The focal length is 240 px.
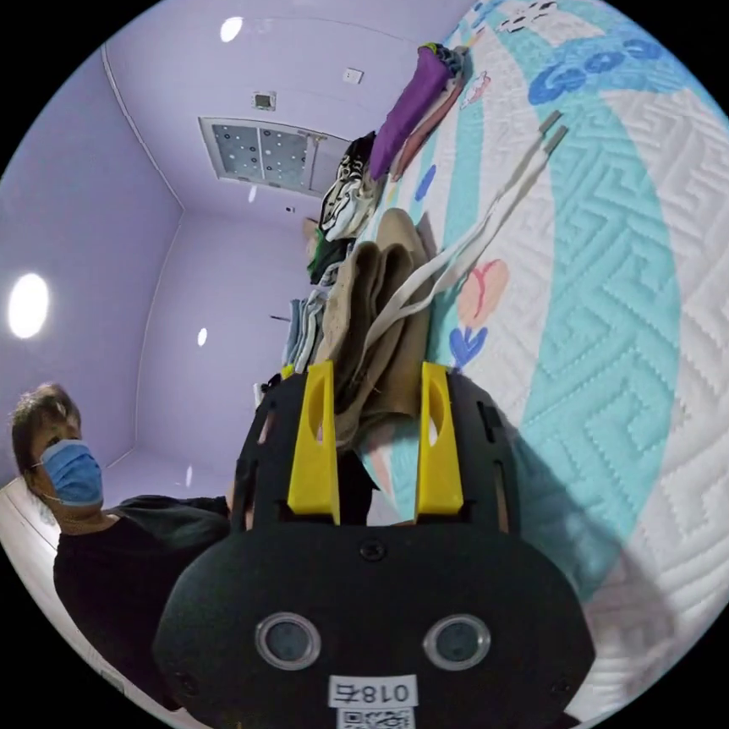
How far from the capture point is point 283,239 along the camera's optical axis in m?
2.854

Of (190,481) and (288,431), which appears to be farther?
(190,481)

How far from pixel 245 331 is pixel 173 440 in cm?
181.1

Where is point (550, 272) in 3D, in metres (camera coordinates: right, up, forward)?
(0.093, 0.046, 0.092)

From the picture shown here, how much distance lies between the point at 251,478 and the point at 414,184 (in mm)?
475

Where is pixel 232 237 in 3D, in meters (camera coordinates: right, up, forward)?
(-1.774, 1.687, 2.663)

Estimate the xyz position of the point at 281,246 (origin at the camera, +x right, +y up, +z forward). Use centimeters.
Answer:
(-111.2, 155.5, 285.3)

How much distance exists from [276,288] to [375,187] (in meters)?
2.581

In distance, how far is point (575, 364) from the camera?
7.3cm

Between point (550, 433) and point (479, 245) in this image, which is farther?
point (479, 245)

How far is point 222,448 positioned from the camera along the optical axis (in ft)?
9.166

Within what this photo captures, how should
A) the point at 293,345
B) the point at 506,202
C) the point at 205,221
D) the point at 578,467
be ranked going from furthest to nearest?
the point at 205,221 → the point at 293,345 → the point at 506,202 → the point at 578,467

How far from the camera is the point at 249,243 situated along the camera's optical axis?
2.738 m

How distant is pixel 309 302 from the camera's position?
99.4 centimetres

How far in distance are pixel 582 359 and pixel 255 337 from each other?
3.157m

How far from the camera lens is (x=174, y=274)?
2.492 metres

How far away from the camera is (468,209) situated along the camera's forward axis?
178mm

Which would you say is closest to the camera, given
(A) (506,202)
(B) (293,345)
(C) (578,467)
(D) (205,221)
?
(C) (578,467)

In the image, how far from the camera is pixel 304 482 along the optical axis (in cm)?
6.6

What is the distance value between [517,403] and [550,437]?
24mm

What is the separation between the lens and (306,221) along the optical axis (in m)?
2.536

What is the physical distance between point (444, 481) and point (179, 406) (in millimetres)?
3565

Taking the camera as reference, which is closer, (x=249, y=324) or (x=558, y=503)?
(x=558, y=503)
